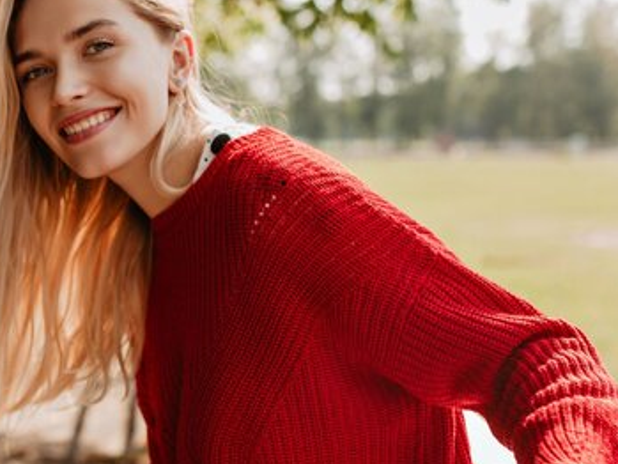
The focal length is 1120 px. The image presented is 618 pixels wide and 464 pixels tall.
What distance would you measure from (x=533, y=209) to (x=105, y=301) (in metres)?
26.8

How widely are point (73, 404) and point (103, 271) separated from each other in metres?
0.40

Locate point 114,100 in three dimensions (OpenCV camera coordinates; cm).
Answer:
(-35, -24, 201)

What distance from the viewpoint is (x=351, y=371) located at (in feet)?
5.53

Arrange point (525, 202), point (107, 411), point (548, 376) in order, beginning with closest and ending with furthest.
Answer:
point (548, 376) < point (107, 411) < point (525, 202)

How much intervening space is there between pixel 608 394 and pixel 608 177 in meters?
44.0

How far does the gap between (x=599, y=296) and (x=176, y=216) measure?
1204 centimetres

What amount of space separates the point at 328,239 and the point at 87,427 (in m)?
5.63

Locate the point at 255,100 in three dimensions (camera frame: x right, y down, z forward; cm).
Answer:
(-13, -32, 277)

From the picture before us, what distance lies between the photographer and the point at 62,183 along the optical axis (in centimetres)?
227

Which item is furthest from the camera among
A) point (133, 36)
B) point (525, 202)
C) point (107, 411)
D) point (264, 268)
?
point (525, 202)

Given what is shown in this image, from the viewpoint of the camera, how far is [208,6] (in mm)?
9858

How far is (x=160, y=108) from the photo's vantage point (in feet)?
6.71

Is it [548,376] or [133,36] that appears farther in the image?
[133,36]

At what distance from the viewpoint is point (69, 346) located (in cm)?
236

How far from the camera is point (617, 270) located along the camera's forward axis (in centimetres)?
1606

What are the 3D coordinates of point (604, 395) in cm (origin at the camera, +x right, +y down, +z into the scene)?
(34, 19, 133)

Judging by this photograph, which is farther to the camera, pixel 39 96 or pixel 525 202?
pixel 525 202

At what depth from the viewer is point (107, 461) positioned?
20.3 ft

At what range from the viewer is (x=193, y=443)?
1.88 m

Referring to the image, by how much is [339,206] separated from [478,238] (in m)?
19.6

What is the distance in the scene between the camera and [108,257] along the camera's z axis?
2.30m
